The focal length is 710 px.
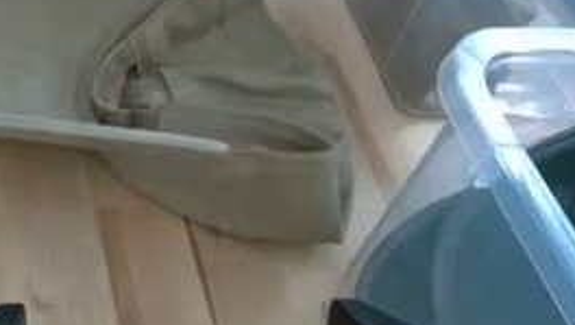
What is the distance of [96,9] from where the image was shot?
15.18 inches

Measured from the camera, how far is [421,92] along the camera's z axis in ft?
1.502

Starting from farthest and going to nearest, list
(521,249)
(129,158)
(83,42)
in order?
1. (83,42)
2. (129,158)
3. (521,249)

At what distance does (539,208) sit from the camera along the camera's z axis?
0.699 ft

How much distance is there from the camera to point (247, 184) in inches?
12.42

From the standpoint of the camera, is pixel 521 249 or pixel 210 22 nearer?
pixel 521 249

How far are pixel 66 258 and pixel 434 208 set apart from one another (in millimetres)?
158

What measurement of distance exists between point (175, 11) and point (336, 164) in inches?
5.73

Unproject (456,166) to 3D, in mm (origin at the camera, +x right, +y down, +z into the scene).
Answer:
(51, 2, 241)

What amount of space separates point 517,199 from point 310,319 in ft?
0.490

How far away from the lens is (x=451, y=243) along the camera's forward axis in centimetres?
25.7

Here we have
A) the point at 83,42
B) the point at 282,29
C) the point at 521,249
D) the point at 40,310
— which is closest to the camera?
the point at 521,249

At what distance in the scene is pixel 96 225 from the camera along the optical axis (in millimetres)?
327

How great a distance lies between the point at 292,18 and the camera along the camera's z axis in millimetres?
485

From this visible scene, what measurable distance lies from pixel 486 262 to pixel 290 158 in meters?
0.095

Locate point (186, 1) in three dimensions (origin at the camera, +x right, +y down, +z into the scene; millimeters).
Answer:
(-57, -89, 399)

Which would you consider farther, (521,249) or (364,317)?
(521,249)

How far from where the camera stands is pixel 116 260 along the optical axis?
0.319 metres

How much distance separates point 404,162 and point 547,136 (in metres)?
0.140

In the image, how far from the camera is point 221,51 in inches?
16.64

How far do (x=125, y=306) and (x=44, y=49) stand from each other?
0.159m

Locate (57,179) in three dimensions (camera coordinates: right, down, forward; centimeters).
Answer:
(-11.2, 0.8, 33.5)
